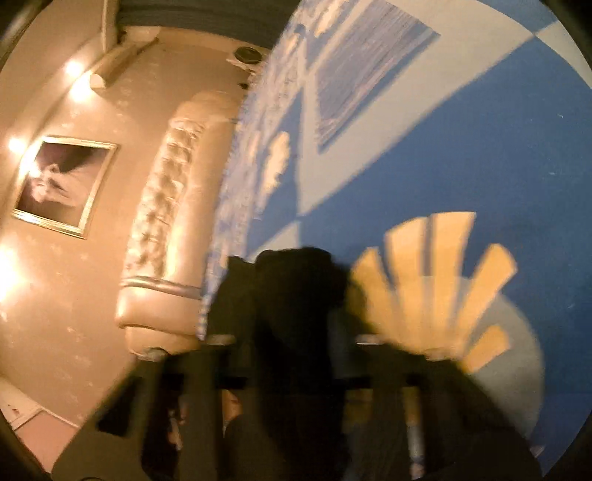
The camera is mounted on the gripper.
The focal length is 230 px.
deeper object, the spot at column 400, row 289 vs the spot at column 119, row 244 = the spot at column 119, row 244
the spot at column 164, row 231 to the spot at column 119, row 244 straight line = 0.511 m
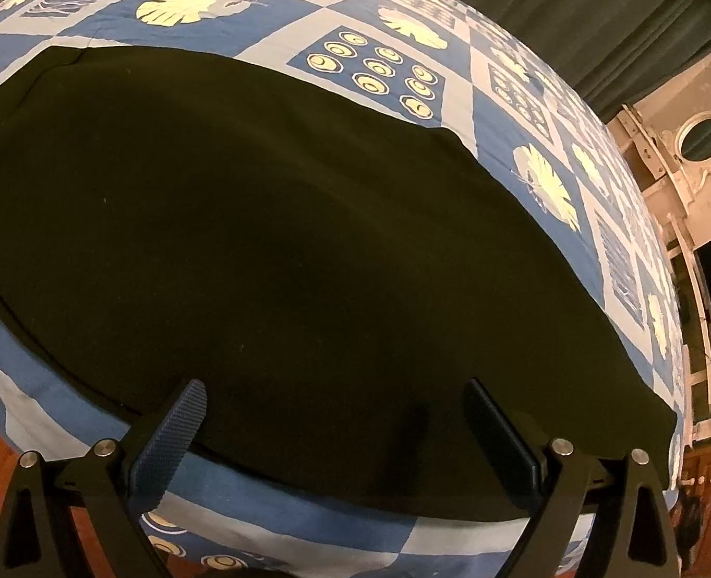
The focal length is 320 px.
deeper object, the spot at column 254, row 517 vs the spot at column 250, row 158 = the spot at column 250, row 158
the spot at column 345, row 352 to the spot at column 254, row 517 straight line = 0.081 m
